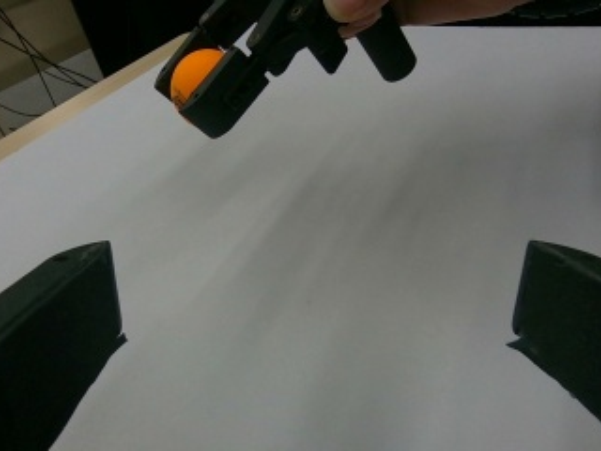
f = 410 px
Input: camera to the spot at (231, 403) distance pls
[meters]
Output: ~0.198 metres
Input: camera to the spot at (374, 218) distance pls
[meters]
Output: ~0.288 metres
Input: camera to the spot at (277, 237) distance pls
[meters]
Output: ~0.281 metres
